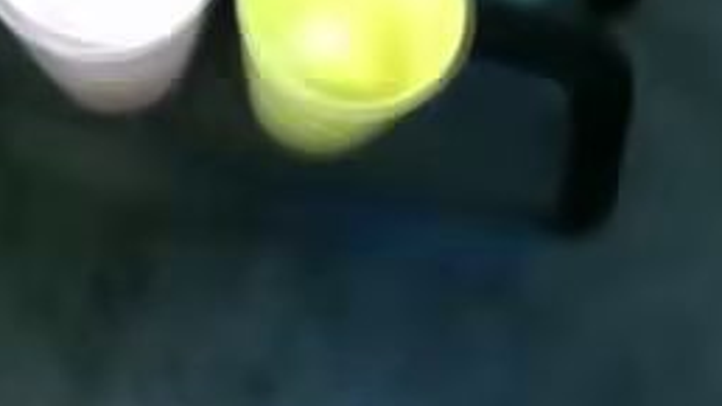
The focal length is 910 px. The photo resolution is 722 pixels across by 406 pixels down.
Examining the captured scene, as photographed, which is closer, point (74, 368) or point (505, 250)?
point (74, 368)

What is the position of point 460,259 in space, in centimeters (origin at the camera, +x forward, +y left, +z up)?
(38.1, -4.1, -2.4)

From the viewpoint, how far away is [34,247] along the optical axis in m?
0.34

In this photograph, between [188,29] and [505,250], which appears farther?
[505,250]

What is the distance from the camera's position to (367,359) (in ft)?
1.19

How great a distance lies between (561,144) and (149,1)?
18.8 cm

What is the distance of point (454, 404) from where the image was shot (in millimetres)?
368

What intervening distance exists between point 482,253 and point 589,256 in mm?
48

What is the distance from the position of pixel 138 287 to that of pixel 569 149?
0.622ft

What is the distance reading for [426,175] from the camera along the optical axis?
1.263 ft

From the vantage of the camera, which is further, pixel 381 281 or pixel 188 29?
pixel 381 281

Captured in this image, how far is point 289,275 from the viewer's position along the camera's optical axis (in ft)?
1.20

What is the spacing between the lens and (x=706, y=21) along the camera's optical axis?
428 mm

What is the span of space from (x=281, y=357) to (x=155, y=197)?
0.08 meters

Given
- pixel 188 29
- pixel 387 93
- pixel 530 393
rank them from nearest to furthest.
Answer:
pixel 188 29 < pixel 387 93 < pixel 530 393

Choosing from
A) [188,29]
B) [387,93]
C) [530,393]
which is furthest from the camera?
[530,393]

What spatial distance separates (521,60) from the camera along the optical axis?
1.287 feet

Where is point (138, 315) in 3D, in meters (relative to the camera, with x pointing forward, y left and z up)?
(0.348, 0.087, -0.044)

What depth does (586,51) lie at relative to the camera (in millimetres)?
376

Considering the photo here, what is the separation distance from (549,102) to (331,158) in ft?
0.32

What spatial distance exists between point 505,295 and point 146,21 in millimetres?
183

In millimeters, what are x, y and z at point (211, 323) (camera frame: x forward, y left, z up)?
(354, 59, -48)

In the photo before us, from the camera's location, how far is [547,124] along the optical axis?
0.40m
